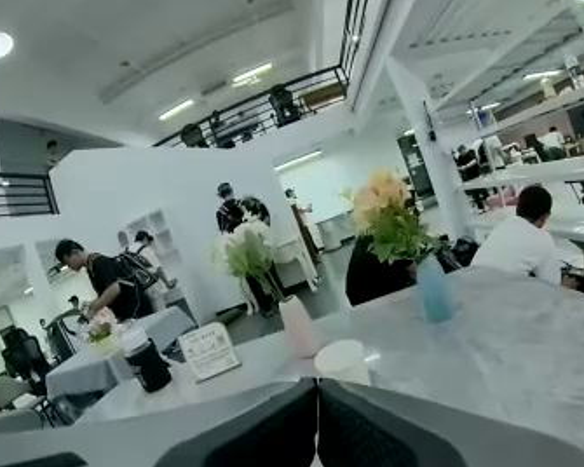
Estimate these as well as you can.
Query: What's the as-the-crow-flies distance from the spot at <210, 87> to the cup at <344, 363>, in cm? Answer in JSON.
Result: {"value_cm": 728}
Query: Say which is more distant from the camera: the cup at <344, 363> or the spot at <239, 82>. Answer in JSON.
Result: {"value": "spot at <239, 82>"}
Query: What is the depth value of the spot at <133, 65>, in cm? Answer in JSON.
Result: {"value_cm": 513}
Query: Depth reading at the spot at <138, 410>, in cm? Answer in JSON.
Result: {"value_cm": 51}
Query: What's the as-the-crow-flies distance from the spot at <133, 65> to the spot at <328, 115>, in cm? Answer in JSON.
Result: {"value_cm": 461}
